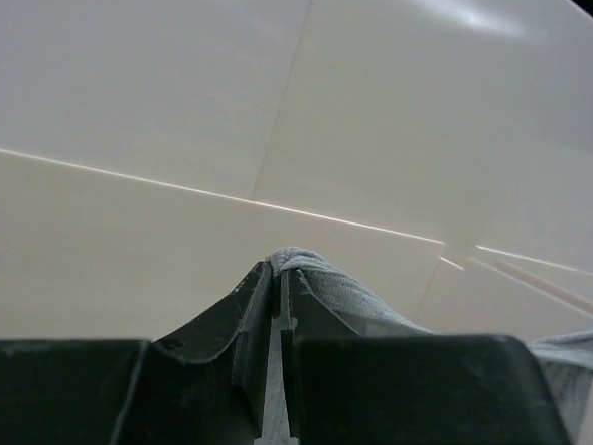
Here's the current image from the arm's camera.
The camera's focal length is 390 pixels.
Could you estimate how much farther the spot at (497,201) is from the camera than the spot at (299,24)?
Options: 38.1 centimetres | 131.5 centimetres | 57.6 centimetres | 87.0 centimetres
38.1 centimetres
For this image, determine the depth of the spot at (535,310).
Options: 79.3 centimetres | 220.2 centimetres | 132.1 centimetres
79.3 centimetres
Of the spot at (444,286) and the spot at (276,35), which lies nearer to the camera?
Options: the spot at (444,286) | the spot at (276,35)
the spot at (276,35)
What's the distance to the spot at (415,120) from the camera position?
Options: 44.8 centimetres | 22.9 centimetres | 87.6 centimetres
87.6 centimetres
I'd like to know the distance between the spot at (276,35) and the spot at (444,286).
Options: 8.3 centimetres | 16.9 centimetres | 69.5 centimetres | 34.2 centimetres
69.5 centimetres
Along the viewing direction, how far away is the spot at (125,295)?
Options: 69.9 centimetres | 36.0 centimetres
69.9 centimetres
